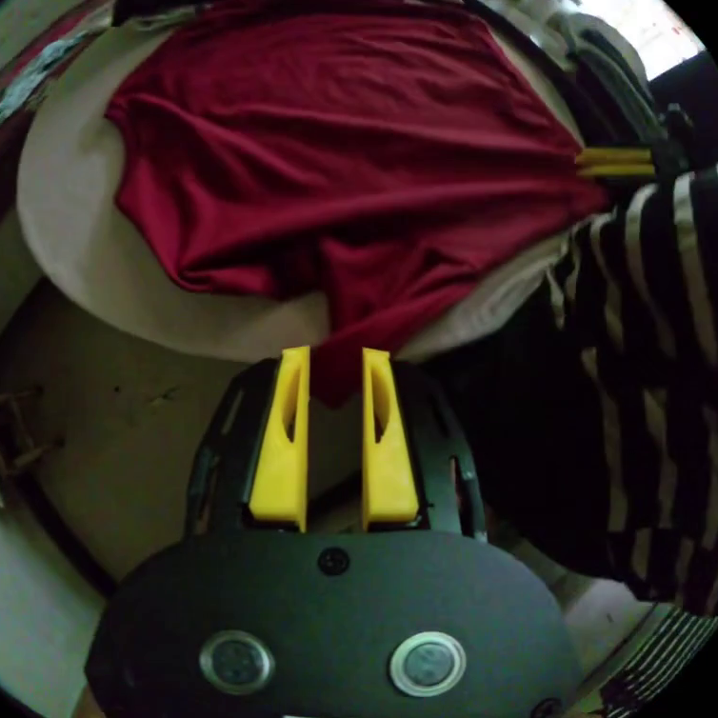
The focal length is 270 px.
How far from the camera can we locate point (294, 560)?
45mm

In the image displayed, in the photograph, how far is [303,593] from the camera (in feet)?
0.129

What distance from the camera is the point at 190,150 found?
0.163 m

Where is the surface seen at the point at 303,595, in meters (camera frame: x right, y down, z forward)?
(-0.010, 0.046, 0.039)

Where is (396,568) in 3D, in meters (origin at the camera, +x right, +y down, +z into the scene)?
(0.009, 0.043, 0.045)

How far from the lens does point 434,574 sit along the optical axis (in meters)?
0.044

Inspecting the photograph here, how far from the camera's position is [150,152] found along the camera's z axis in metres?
0.155

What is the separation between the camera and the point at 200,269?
0.569 feet

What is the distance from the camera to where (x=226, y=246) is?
172 mm

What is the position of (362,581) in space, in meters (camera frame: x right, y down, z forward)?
(0.002, 0.044, 0.042)

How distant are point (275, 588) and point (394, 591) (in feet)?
0.077

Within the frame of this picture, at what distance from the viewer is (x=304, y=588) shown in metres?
0.040

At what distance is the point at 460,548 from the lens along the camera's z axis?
0.048 m
